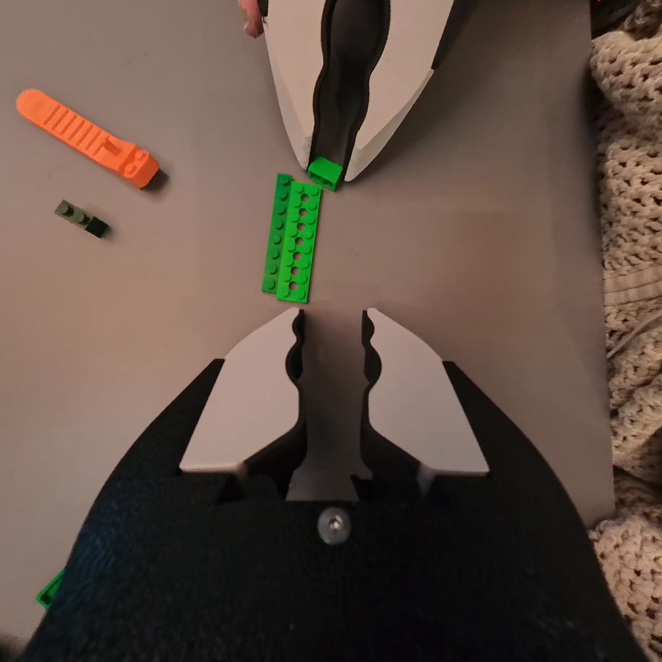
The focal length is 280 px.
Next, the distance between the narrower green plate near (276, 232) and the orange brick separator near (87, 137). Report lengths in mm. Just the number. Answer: 101
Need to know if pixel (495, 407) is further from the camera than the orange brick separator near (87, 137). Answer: No
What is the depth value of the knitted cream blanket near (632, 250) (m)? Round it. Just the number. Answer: 0.15
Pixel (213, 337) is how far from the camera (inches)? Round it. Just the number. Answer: 6
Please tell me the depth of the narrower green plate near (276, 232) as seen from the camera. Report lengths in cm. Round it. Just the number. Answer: 15
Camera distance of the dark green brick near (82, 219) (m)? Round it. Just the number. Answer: 0.13
